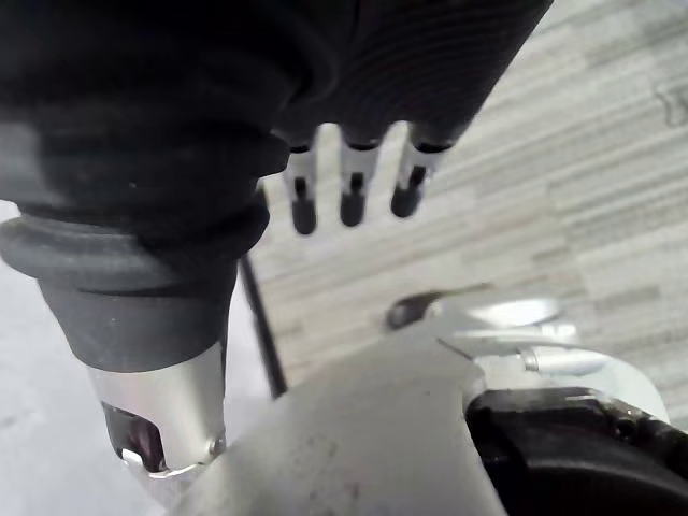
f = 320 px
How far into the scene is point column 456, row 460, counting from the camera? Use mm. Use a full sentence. The range from the camera to point column 456, row 460 is 54 millimeters.
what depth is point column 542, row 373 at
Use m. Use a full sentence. The estimated depth of point column 542, row 373 from the camera is 0.099 meters.
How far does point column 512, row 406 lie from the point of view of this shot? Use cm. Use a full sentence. The range from the camera to point column 512, row 406 is 7.4 centimeters.
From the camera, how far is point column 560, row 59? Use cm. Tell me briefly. Point column 560, row 59 is at a depth of 53.1 centimeters.
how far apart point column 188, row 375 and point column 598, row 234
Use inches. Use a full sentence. The actual distance between point column 188, row 375 and point column 598, row 234 is close to 24.5 inches.
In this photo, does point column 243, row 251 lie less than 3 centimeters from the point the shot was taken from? No
